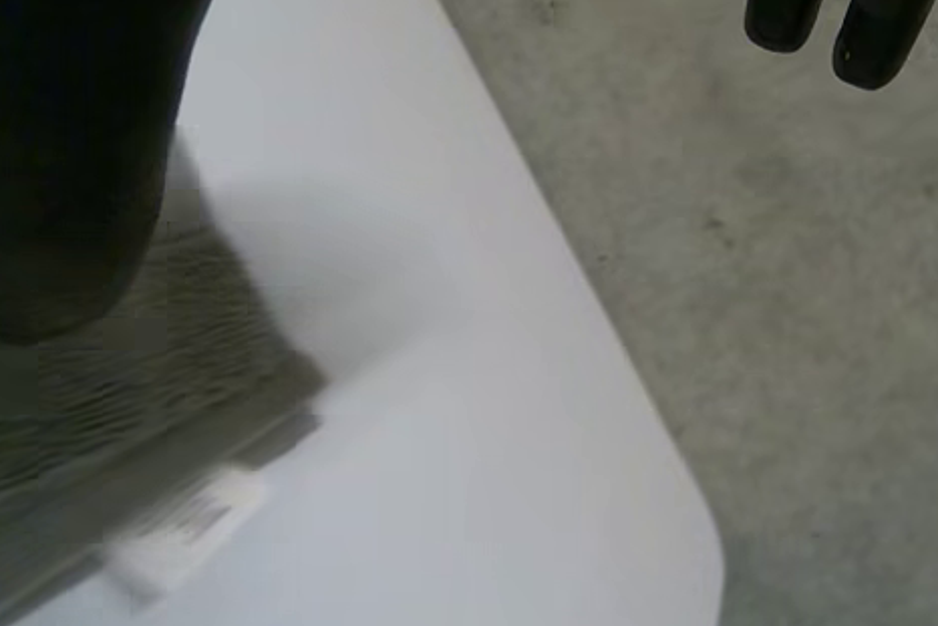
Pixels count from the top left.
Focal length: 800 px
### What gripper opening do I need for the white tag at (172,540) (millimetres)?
20 mm

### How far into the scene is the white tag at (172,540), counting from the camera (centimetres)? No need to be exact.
22 cm

